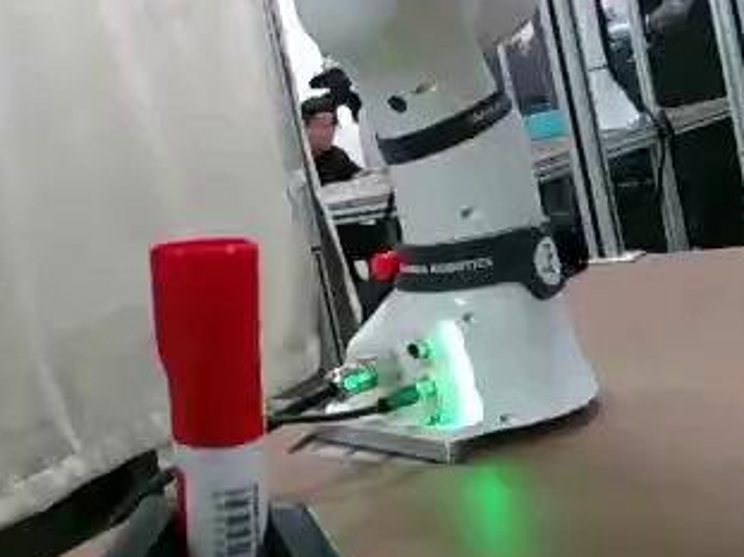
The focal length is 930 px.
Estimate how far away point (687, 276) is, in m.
1.111
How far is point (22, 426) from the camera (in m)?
1.305
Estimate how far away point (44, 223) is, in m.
1.374
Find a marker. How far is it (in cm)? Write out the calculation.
Position in the image: (204, 278)
Opposite edges: (183, 512), (266, 506)
Span in pixels = sqrt((266 - 183)^2 + (512 - 506)^2) = 83 px
True span ≈ 1.3 cm
Distance from the camera = focal length * true span / span in pixels = 930 * 1.3 / 83 = 14.6 cm
